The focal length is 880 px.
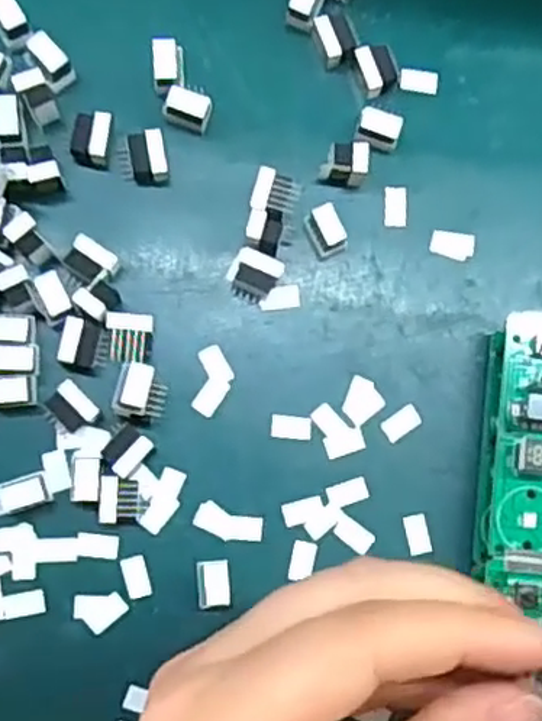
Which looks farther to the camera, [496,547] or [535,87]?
[535,87]

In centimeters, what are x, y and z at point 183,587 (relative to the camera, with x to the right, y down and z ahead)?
(-2.5, 6.4, 24.6)

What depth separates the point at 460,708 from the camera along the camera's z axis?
17.4 centimetres

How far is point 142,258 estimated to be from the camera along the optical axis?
0.262 metres

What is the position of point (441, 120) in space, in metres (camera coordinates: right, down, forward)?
(0.052, -0.073, 0.270)

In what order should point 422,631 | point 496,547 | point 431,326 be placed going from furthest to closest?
1. point 431,326
2. point 496,547
3. point 422,631

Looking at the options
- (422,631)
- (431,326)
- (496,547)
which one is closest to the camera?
(422,631)

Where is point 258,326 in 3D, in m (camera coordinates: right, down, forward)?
(-0.003, -0.010, 0.259)

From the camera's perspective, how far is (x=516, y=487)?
24.0 centimetres

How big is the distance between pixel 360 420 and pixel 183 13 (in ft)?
0.439

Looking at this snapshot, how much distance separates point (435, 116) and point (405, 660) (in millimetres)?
171

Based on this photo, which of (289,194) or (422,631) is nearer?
(422,631)

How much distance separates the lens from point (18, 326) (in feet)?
0.807

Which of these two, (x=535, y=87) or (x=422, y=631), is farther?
(x=535, y=87)

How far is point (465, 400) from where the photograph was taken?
26.0 centimetres

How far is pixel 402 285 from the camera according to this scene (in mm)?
264

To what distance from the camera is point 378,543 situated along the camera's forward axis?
0.827 ft

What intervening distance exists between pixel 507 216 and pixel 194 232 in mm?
95

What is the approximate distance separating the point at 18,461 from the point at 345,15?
16.3 cm

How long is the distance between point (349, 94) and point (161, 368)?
10.1 cm

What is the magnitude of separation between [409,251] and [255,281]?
4.9 centimetres

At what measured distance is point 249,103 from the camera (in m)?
0.268

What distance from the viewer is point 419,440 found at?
25.7cm
